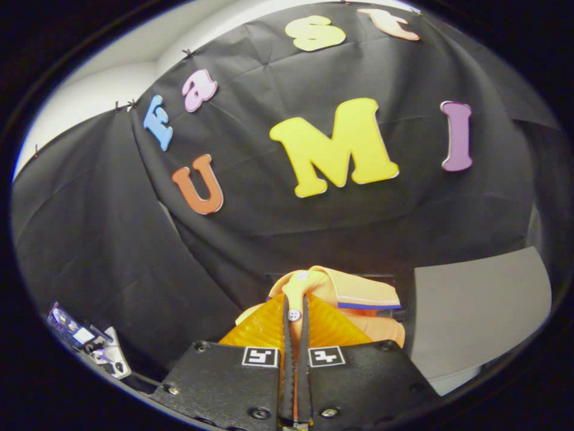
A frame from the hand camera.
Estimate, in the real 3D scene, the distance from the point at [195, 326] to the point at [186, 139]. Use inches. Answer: My estimate is 49.3 inches.
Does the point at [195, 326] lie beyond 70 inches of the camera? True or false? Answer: False
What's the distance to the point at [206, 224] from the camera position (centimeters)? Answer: About 92.3 centimeters.
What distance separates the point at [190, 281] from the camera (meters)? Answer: Looks like 0.981 meters.
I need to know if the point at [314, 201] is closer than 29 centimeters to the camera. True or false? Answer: False
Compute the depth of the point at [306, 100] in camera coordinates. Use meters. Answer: Estimated at 0.492 meters.
